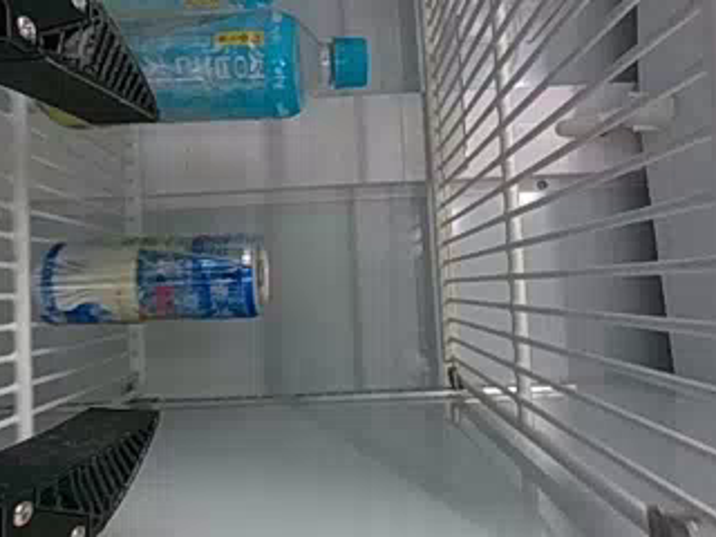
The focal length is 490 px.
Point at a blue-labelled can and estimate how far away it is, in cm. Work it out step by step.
Position in the image: (133, 280)
Edges: (150, 237), (153, 318)
Span in the image = sqrt((153 - 150)^2 + (318 - 237)^2) = 81 px
Physical span: about 4.8 cm
Distance from the camera = focal length * physical span / span in the image = 490 * 4.8 / 81 = 29.0 cm
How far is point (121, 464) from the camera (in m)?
0.14
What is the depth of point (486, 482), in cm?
23.4
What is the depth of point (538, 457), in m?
0.27
